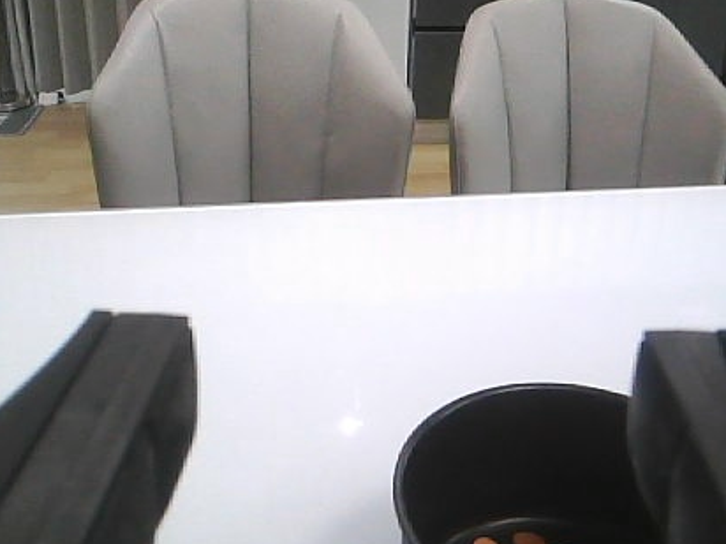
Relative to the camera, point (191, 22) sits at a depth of 1.31 metres.
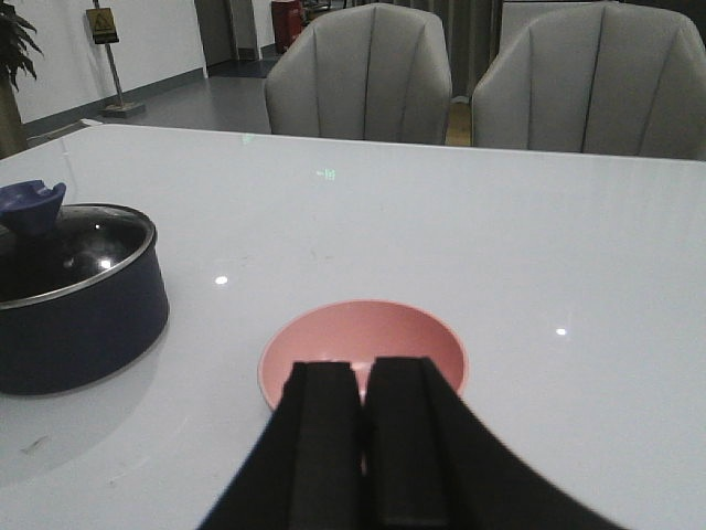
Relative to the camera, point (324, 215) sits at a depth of 0.68 metres.
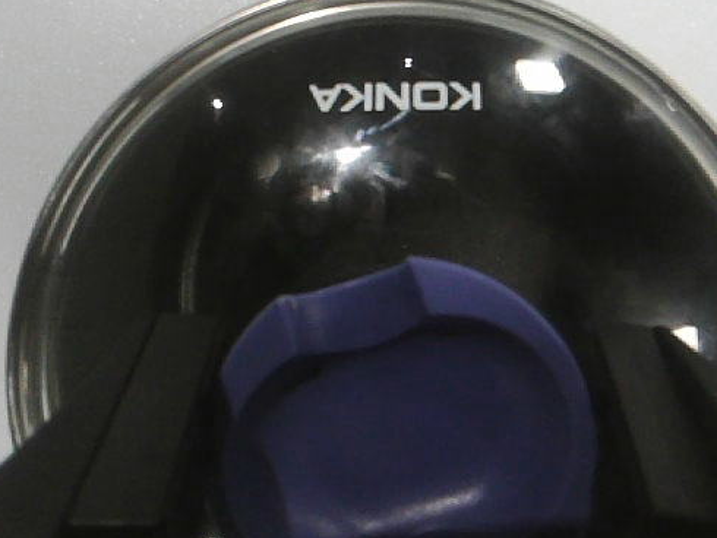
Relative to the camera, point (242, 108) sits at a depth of 0.15 metres.
